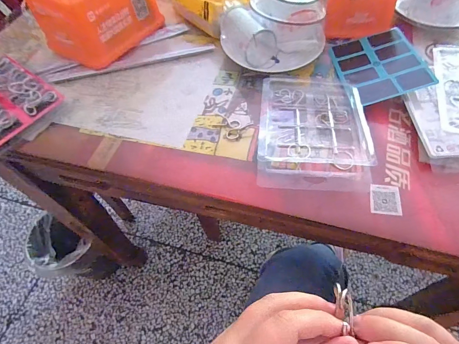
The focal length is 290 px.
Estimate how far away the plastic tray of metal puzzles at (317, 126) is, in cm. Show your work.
Endpoints: (256, 147), (374, 146)
Real span ≈ 15.3 cm
Span in pixels = sqrt((374 - 256)^2 + (147 - 146)^2) = 118 px
Distance = focal length * real span / span in pixels = 290 * 15.3 / 118 = 37.6 cm
